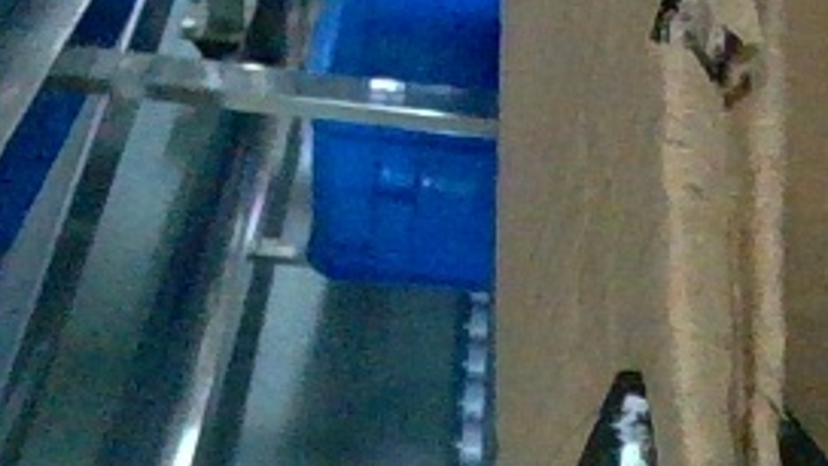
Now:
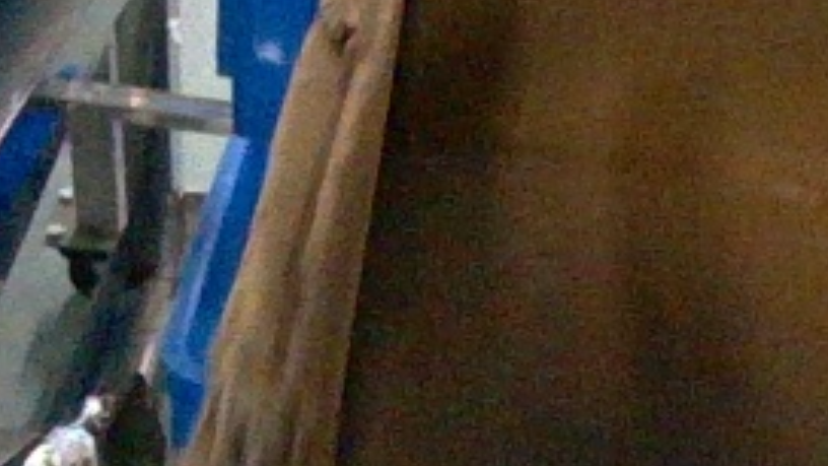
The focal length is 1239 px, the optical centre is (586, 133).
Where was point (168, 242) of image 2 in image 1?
[289, 34]
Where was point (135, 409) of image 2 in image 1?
on the gripper
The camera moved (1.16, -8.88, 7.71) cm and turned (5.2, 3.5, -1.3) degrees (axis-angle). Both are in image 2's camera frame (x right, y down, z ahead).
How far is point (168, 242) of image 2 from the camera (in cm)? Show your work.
Same point in image 1: (289, 34)
Lens distortion: small
Corrected for the turn = (289, 34) rotated by (-5.2, -3.5, 1.3) degrees = (210, 138)
Parallax in y = 138 - 242 = -104 px
Pixels from centre = 138 - 133 = 5 px
Depth = (focal length × move down - pixels from centre × move ahead) / parallax = (1239 × (-8.88) - 5 × 7.71) / (-104) = (-11002.32 - 38.55) / (-104) = -11040.87 / (-104) = 106.2 cm
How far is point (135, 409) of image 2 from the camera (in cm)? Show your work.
Same point in image 1: it moves with the camera, so can't triangulate
Estimated depth ≈ 9.4 cm
